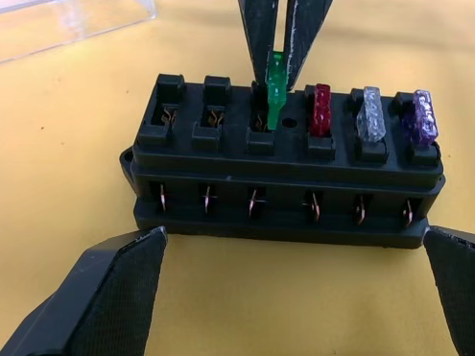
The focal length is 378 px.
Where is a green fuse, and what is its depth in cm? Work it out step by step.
Location: (276, 77)
Opposite edges: (276, 51), (276, 125)
Apparent size = 125 - 51 = 74 px
Real size ~ 2.0 cm
Distance from the camera = focal length * real size / apparent size = 378 * 2.0 / 74 = 10.2 cm
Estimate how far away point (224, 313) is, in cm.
10.7
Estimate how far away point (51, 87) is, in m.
0.168
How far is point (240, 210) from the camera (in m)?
0.119
